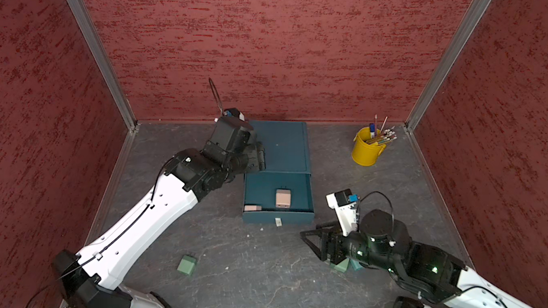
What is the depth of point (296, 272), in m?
0.853
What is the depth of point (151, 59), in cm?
103.6
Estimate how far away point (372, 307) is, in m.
0.799
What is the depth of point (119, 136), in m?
1.189
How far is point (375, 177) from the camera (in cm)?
107.0
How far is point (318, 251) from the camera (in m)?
0.630
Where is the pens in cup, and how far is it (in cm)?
(382, 135), 97.2 cm
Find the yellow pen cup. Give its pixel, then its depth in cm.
(365, 153), 105.9 cm
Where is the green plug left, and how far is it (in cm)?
(187, 265), 84.2 cm
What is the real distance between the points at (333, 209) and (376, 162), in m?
0.566
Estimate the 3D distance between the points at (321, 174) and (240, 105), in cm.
42.8
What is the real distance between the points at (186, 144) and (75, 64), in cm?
45.1
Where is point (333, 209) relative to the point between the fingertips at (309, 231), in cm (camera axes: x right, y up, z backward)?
3.9, 6.5, 6.8
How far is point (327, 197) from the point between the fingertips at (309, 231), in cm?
10.9
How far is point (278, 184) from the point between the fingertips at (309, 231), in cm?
17.8
